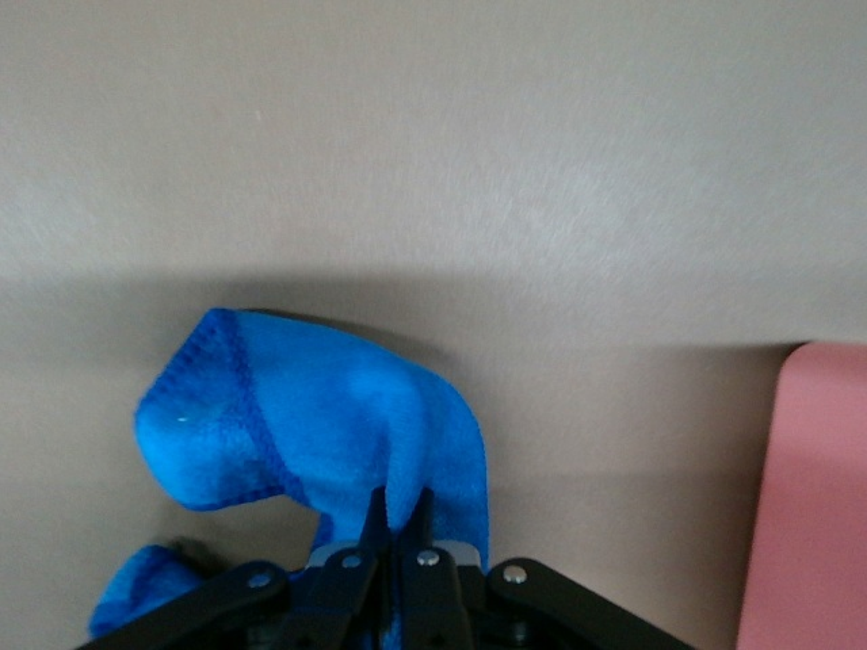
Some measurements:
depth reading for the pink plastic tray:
5.7 in
